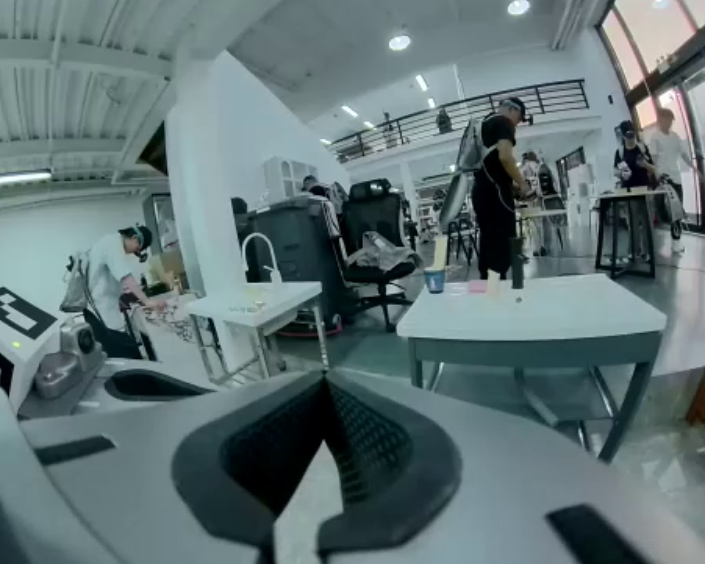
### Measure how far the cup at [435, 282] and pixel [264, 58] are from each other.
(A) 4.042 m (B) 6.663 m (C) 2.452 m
B

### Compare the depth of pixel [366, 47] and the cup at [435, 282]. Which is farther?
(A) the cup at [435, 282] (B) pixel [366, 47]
B

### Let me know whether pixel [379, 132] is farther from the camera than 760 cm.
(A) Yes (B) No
B

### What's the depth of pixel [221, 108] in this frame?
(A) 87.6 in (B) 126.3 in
A

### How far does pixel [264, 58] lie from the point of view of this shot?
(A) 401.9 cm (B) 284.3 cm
A

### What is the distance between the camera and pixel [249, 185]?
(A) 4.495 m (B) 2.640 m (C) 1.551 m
B

